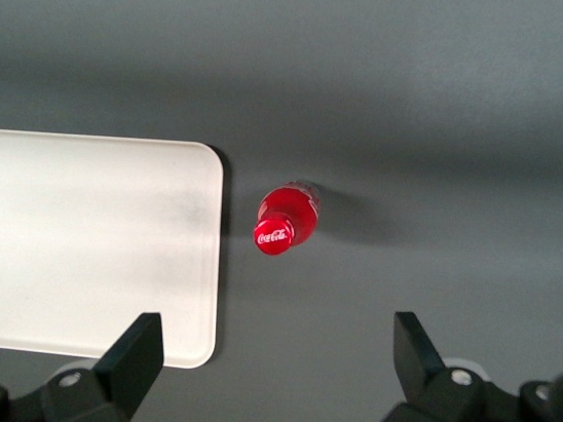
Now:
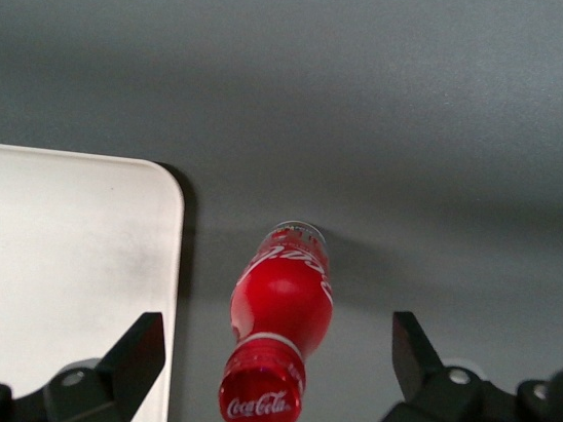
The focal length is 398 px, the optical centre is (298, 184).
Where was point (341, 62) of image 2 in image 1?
[325, 70]
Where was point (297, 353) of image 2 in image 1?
[293, 219]
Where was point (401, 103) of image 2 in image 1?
[367, 96]
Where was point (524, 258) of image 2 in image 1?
[458, 199]
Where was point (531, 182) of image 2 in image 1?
[460, 146]
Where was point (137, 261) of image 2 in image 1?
[192, 212]
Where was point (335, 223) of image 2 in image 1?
[326, 180]
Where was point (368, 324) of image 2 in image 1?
[352, 250]
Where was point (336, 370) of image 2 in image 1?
[331, 283]
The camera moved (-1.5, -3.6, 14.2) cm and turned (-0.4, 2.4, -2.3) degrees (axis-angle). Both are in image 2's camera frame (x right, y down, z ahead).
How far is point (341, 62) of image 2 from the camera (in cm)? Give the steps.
In image 1: (325, 70)
Lens distortion: small
With the camera's turn undone = (325, 70) rotated by (0.4, -2.4, 2.3) degrees = (313, 68)
Shift in x = 313 − 341 = -28 px
Pixels from centre = 313 − 298 = 15 px
Depth = (focal length × move right − pixels from centre × move ahead) ÷ shift = (398 × (-1.5) − 15 × 14.2) ÷ (-28) = (-597 − 213) ÷ (-28) = -810 ÷ (-28) = 28.9 cm
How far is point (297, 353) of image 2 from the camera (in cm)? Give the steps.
In image 1: (293, 219)
Lens distortion: small
With the camera's turn undone = (293, 219) rotated by (0.4, -2.4, 2.3) degrees = (275, 216)
Shift in y = 216 − 353 = -137 px
Pixels from centre = 216 − 184 = 32 px
Depth = (focal length × move down − pixels from centre × move ahead) ÷ shift = (398 × (-3.6) − 32 × 14.2) ÷ (-137) = (-1432.8 − 454.4) ÷ (-137) = -1887.2 ÷ (-137) = 13.8 cm
